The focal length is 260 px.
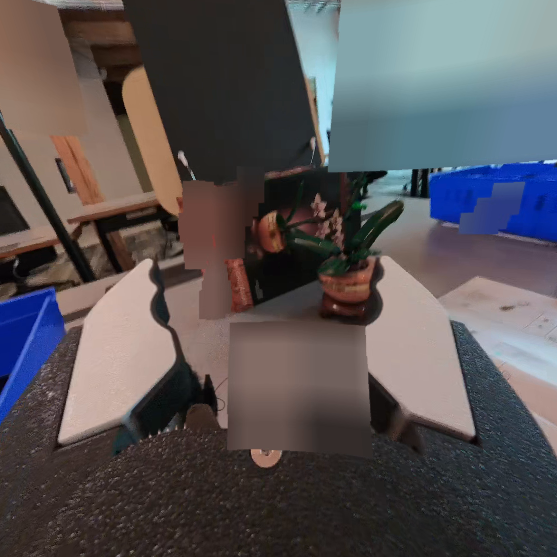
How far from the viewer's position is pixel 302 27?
4408mm

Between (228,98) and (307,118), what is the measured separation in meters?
0.16

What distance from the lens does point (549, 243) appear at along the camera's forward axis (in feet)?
1.55

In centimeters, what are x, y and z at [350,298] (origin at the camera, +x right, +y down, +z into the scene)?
(8.7, 2.4, 32.7)

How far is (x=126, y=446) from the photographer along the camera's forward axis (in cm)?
5.5

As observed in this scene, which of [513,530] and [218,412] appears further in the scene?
[218,412]

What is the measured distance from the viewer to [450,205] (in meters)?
0.59

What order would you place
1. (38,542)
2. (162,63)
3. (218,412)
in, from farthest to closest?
(162,63)
(218,412)
(38,542)

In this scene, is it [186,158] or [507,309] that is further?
[186,158]

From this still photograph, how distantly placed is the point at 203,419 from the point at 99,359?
3.7 cm

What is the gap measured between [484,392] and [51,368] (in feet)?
0.36

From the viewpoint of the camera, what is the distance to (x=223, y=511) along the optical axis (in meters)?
0.04

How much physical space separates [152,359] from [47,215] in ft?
5.35

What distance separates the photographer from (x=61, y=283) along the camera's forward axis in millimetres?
2169

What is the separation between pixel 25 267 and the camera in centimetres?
141.7

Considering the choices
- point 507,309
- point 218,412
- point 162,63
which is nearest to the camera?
point 218,412

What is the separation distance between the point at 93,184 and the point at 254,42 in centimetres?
244.8

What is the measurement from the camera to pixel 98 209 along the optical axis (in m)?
1.65

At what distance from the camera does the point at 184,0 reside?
397mm

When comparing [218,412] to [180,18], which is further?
[180,18]

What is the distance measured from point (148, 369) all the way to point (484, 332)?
35.6 cm

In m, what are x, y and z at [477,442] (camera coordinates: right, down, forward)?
(0.041, 0.034, 0.057)

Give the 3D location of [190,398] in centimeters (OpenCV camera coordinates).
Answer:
(-2.5, 3.3, 7.3)
